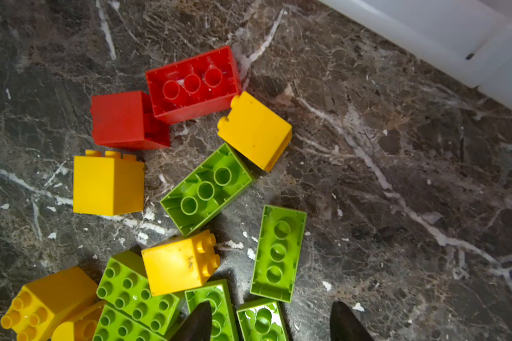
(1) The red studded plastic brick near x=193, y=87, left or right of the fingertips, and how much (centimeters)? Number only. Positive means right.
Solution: -5.7
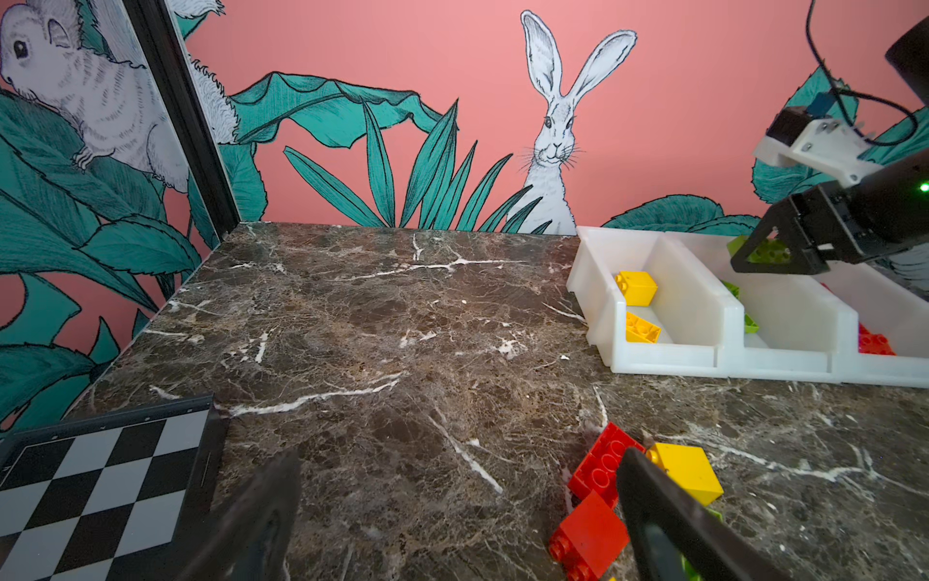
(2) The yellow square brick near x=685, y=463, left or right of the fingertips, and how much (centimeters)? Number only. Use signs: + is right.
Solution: 17.7
